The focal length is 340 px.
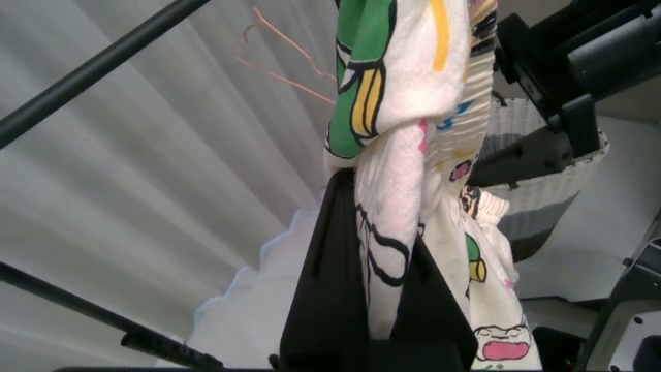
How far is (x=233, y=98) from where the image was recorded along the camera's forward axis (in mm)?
1211

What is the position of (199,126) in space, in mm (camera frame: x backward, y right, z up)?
(-1182, -456, 219)

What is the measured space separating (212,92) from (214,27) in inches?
8.26

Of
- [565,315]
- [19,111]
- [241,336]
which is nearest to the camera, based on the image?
[19,111]

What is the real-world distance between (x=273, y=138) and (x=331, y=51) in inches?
17.13

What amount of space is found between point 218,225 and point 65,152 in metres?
0.582

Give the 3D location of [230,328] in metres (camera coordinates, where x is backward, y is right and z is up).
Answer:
(-1.428, -0.418, -0.596)

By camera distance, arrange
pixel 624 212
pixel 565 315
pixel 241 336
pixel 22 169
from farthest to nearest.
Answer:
pixel 241 336, pixel 624 212, pixel 22 169, pixel 565 315

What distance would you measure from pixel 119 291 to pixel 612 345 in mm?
1411

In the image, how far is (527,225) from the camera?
97.6cm

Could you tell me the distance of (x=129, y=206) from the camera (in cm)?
114.6

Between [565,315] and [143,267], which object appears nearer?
[565,315]

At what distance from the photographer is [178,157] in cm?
119.2

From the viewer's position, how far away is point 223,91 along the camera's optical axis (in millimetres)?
1184

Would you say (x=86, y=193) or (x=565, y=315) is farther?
(x=86, y=193)

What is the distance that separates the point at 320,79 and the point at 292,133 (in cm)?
25.8

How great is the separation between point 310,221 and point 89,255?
34.68 inches

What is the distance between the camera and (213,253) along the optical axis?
1.422 meters

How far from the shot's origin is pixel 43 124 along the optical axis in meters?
0.918

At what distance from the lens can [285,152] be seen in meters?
1.433

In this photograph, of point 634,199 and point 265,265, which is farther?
point 265,265

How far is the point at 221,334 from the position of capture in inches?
56.20

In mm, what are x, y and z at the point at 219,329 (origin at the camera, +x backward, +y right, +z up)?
(-1444, -472, -607)
